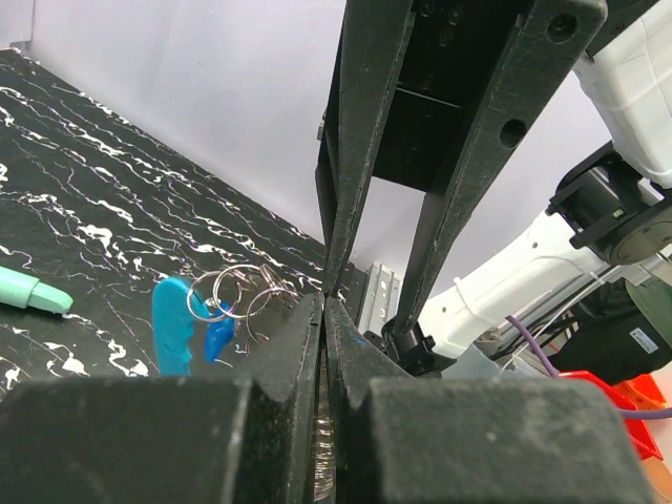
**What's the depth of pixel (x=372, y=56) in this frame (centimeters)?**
13.1

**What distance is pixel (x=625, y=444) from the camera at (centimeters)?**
3.1

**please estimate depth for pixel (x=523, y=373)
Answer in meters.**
0.831

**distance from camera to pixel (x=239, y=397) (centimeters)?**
3.8

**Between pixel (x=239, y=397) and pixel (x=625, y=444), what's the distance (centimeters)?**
3.2

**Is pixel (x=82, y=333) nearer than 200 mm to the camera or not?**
no

